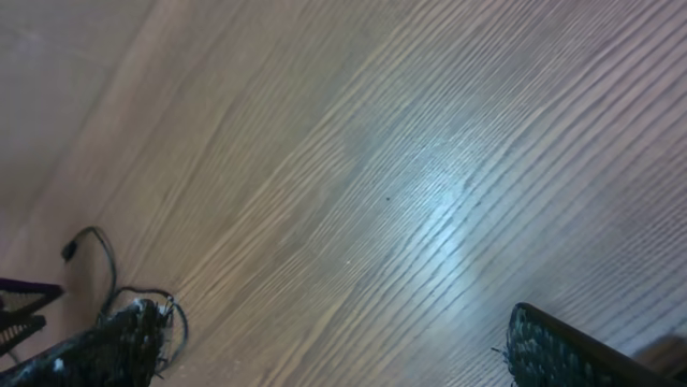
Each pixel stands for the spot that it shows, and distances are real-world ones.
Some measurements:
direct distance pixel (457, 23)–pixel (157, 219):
18.3 inches
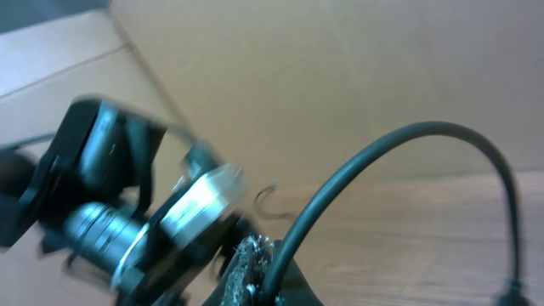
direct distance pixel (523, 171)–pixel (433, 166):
5.7 inches
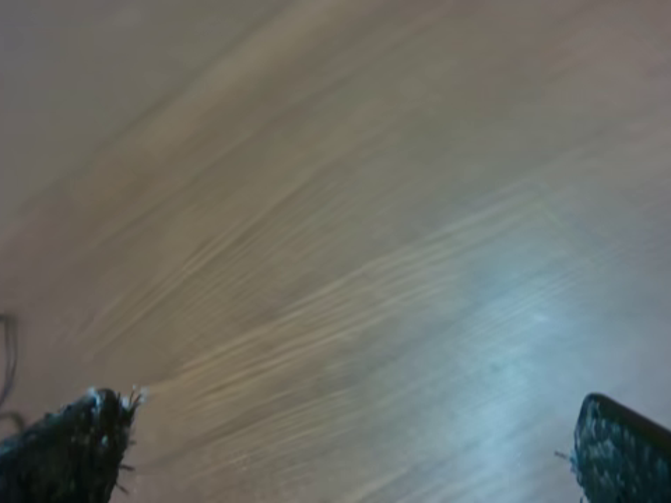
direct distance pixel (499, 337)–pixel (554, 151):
6.0 inches
